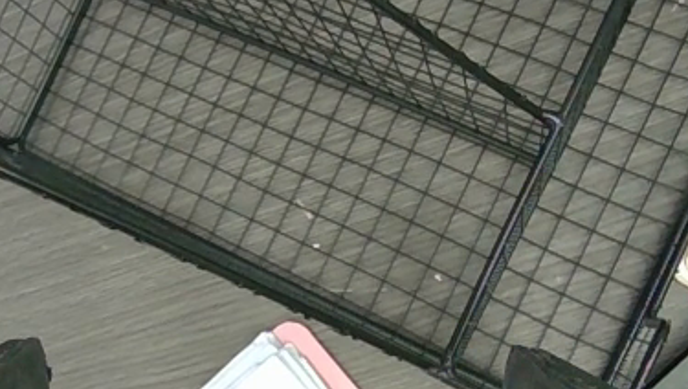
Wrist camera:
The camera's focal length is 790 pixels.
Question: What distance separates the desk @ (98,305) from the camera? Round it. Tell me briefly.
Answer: The depth is 0.37m.

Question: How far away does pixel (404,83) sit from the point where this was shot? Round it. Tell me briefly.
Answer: I'd estimate 0.36m.

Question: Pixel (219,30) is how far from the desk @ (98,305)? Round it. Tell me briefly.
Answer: 0.15m

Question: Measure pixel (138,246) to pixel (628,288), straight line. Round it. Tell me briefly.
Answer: Roughly 0.22m in a straight line.

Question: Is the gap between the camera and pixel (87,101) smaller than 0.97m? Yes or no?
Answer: Yes

